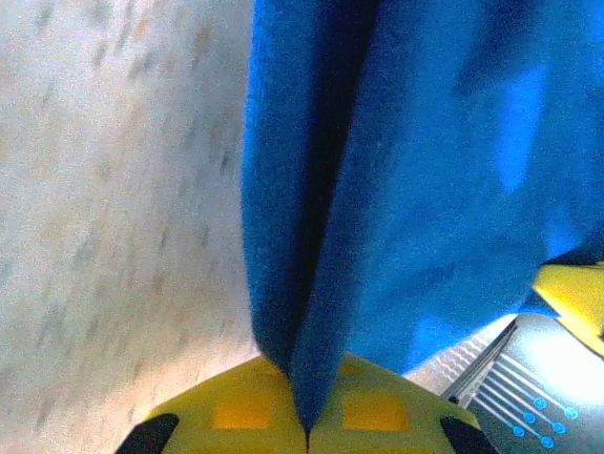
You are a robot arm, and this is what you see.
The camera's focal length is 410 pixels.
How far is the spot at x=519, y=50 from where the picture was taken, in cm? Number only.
10.4
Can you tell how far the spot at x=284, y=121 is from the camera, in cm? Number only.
6.9
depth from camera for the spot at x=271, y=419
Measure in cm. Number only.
6.6
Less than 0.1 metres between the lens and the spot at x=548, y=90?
No
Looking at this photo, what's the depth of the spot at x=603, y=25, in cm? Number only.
13.1
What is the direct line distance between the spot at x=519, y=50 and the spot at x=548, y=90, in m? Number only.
0.036
